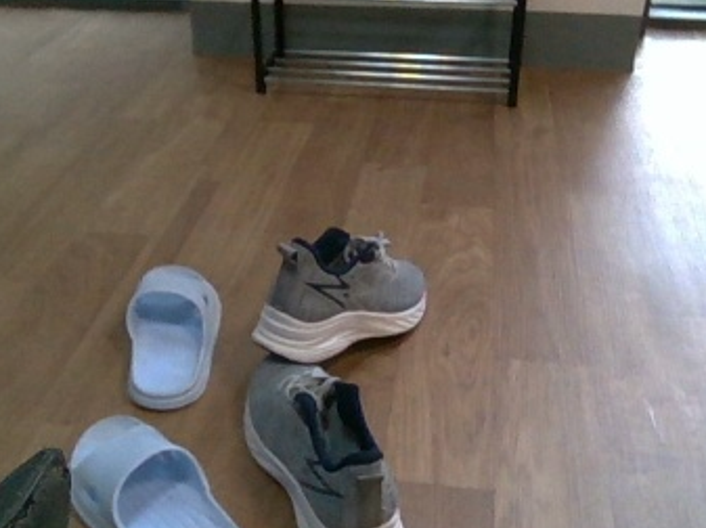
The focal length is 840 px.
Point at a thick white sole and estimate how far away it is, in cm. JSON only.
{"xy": [298, 340], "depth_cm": 84.4}
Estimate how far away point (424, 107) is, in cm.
156.1
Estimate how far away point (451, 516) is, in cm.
73.6
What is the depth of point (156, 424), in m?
0.82
